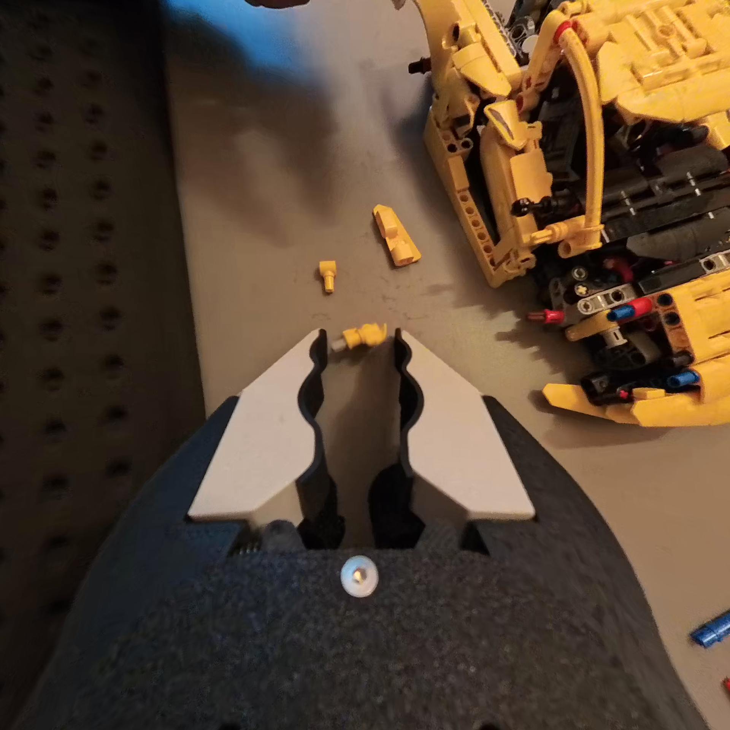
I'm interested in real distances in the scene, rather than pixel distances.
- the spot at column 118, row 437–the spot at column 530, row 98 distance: 23 centimeters
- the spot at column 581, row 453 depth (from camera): 15 centimeters
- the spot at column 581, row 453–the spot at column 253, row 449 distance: 15 centimeters
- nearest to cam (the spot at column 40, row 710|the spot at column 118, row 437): The spot at column 40, row 710
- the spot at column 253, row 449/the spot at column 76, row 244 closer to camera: The spot at column 253, row 449
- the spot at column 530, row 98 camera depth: 14 centimeters
